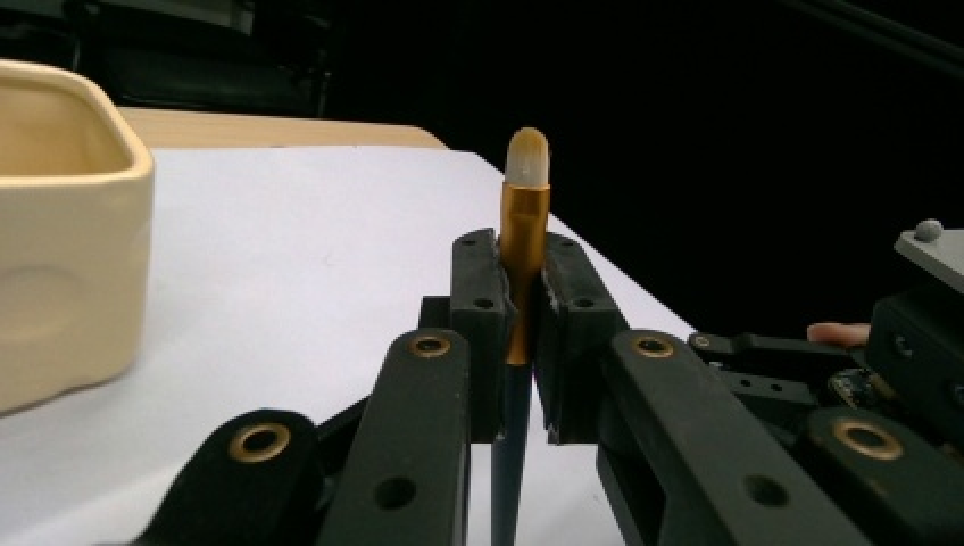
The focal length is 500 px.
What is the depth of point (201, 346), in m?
0.25
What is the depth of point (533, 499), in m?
0.27
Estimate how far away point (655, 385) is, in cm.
6.5
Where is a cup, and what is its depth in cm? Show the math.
Position in the image: (76, 155)
Edges: (77, 76), (77, 387)
Size in the image = 387 − 76 = 311 px
True size ≈ 12.6 cm
Distance = focal length × true size / size in the image = 500 × 12.6 / 311 = 20.3 cm
